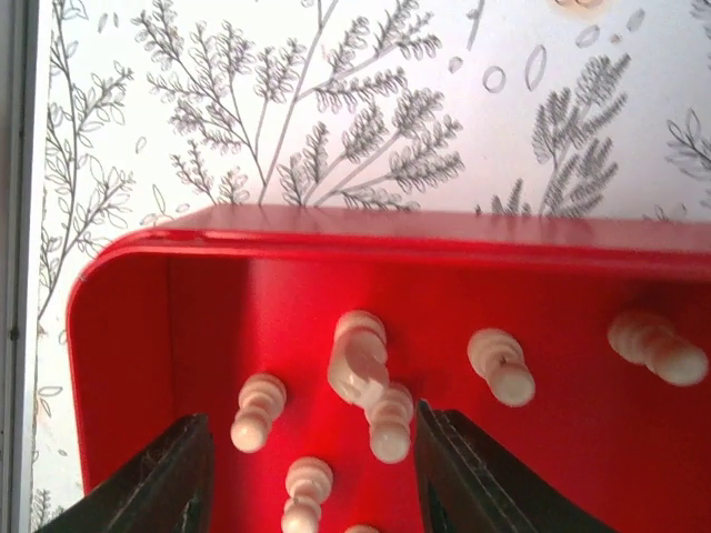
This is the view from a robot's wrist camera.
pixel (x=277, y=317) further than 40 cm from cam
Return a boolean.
false
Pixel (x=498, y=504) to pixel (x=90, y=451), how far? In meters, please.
0.095 m
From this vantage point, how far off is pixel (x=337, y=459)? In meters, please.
0.166 m
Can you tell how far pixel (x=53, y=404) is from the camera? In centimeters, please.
17.1 cm
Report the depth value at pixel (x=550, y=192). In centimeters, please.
14.5 cm
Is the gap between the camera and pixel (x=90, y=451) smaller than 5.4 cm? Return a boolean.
false
